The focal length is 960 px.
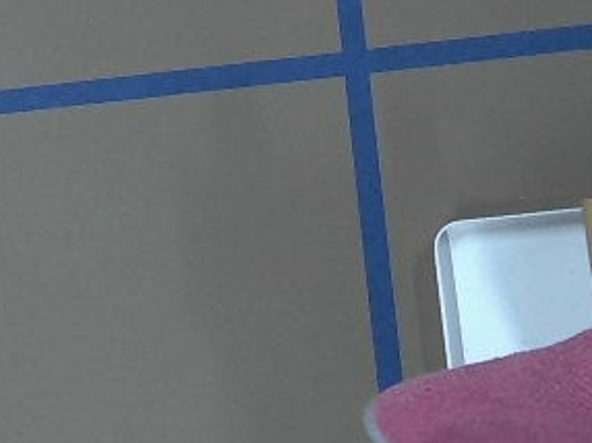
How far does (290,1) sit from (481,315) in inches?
5.61

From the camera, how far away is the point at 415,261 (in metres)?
0.372

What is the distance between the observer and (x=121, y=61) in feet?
1.246

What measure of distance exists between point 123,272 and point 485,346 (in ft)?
0.467

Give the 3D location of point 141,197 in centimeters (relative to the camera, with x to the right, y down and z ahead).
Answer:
(-6.1, -0.9, 37.9)

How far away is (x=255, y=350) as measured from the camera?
375 mm

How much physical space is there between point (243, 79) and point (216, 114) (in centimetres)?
1.7

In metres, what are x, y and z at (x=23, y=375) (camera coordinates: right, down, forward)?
(-0.107, 0.060, 0.380)

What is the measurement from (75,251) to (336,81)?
0.122 m

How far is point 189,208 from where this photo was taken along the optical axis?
1.238ft

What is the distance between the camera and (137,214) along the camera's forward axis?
379 millimetres

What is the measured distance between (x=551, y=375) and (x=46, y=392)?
21.9cm

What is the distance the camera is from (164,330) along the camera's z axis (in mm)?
377

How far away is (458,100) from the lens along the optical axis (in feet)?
1.219

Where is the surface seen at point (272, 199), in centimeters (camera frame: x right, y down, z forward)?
(-0.9, -0.9, 37.5)

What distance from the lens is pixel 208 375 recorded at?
14.80 inches

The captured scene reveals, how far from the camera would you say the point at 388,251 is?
372mm

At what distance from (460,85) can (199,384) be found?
0.503 feet
